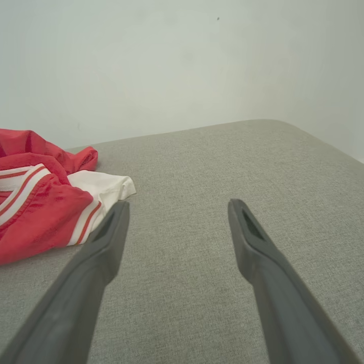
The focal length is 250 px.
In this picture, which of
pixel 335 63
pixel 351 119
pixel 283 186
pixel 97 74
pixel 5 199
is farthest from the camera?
pixel 351 119

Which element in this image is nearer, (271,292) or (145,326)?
(271,292)

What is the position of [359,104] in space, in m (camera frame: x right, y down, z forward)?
(0.555, -0.243, 0.769)

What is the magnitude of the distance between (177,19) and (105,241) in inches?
25.80

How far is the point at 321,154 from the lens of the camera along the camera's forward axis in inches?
15.70

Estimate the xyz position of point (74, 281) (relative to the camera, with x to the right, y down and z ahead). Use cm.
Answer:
(-3.1, 2.9, 7.0)

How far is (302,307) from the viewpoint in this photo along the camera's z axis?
0.203ft

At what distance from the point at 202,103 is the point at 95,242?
66.6 cm

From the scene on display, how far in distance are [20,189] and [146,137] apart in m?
0.30

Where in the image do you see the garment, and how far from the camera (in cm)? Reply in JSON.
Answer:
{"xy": [15, 223], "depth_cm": 24.8}

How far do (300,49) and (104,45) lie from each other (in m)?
0.50

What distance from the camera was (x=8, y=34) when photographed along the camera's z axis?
1.855ft

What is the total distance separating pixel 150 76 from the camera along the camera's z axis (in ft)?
2.14

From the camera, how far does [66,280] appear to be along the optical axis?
70 millimetres

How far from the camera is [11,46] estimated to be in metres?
0.58

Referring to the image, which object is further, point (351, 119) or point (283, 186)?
point (351, 119)

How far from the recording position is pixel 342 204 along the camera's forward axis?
28.6 cm

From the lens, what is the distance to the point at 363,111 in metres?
0.78
